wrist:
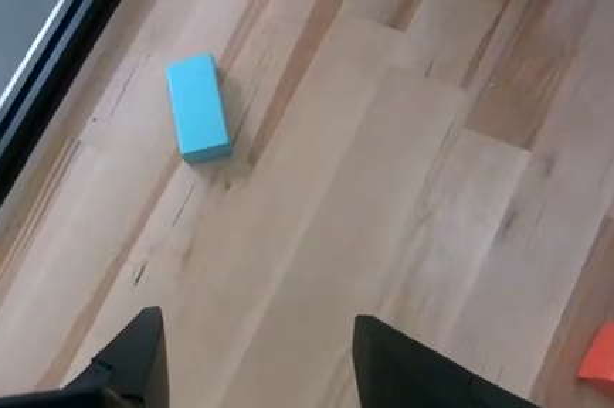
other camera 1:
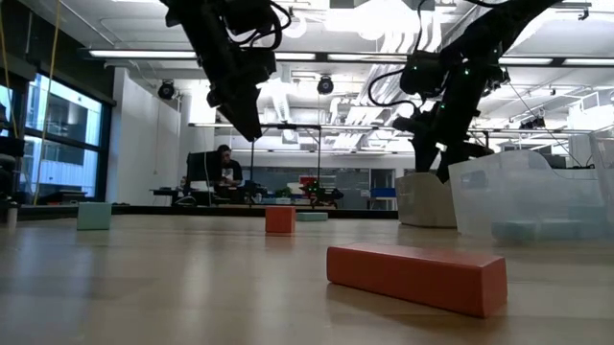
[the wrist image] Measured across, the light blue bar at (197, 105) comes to 0.029 meters.
